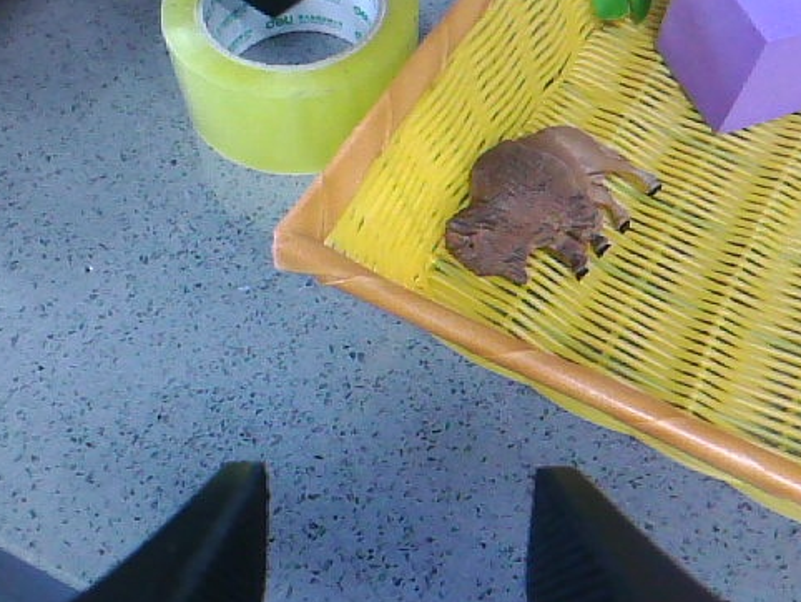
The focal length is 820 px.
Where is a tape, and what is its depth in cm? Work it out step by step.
Pixel: (288, 69)
Edge pixels: (181, 92), (417, 27)
Apparent span = sqrt((417 - 181)**2 + (92 - 27)**2) = 245 px
Physical span ~ 10.4 cm
Depth = focal length * physical span / apparent span = 820 * 10.4 / 245 = 34.8 cm
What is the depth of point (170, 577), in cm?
8.1
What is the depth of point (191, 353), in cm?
31.6
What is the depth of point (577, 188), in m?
0.314
